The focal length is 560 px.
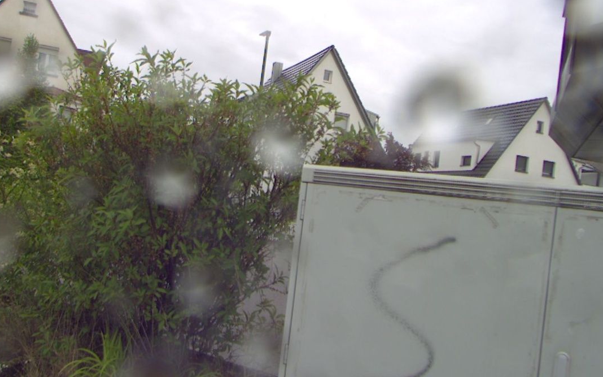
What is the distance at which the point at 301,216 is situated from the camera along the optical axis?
270 cm

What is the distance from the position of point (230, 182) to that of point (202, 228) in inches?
18.2

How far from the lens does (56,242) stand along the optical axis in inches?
123

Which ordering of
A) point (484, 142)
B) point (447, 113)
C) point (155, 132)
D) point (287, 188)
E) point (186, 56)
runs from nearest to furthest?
point (155, 132), point (186, 56), point (287, 188), point (484, 142), point (447, 113)

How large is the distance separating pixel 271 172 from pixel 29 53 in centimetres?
2573

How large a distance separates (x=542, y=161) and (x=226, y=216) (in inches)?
1607

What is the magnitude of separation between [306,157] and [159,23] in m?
0.95

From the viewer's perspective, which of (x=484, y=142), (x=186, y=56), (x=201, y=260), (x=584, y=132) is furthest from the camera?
(x=484, y=142)

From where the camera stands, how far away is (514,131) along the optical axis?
39.5 meters

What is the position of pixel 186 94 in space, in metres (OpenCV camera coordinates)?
(-0.59, -0.47, 2.82)

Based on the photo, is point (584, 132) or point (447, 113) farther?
point (447, 113)

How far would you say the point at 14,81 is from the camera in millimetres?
23755

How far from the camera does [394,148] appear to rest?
30687mm

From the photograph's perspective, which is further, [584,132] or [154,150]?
[584,132]

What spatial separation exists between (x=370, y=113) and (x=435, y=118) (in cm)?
1590

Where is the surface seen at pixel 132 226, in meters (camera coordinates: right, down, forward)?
(-0.78, 0.17, 2.50)

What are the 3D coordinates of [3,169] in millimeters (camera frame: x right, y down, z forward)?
(-13149, -814, 23096)

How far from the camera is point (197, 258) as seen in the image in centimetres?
293

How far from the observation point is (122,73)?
2984mm

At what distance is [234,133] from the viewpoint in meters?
3.04

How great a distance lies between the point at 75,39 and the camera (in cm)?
290

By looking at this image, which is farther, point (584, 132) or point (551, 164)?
point (551, 164)

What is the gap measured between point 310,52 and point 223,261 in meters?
1.23
